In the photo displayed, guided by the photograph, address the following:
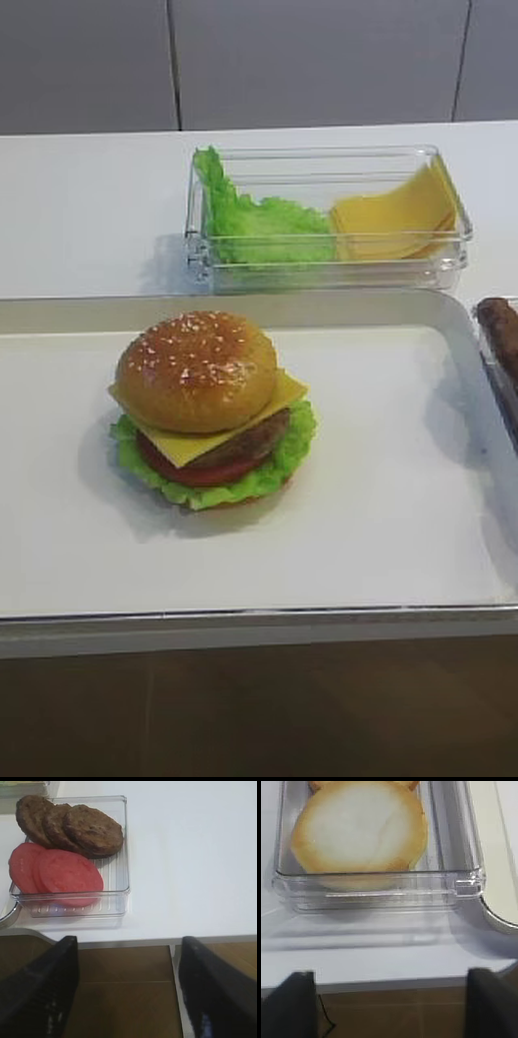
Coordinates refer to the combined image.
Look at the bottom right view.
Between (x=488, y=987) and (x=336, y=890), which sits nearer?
(x=488, y=987)

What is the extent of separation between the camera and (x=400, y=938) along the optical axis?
33.5cm

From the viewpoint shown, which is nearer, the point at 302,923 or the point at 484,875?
the point at 484,875

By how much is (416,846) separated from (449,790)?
0.334ft

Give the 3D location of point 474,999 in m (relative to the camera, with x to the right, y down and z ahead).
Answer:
(0.019, 0.020, 0.109)

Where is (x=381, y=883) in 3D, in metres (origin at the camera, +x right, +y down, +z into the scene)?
(-0.005, -0.016, 0.301)

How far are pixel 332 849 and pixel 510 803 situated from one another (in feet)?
0.54

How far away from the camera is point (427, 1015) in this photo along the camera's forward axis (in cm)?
125.3

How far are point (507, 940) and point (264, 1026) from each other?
10.66 inches

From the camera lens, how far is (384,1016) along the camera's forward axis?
1.25 metres

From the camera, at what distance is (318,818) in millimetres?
336

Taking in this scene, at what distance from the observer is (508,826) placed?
0.39 metres

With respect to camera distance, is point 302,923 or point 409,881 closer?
point 409,881

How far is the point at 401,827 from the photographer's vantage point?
334mm

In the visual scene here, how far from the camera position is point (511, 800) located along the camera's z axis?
15.89 inches

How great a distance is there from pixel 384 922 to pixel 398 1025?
0.94 metres

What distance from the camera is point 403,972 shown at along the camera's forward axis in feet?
1.06
